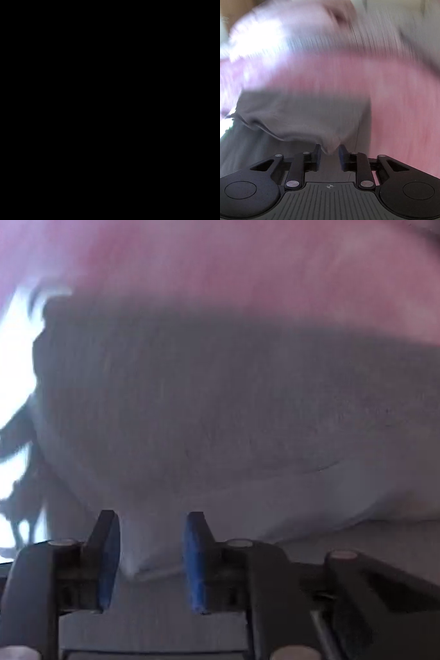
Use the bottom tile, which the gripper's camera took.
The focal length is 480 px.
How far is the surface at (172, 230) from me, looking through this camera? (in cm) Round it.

43

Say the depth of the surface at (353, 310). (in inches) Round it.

20

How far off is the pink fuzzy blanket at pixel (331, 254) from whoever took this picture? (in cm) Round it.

55

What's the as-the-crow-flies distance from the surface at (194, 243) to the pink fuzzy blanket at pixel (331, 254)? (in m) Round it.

0.20

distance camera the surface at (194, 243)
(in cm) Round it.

43

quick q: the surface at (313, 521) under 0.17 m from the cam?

no

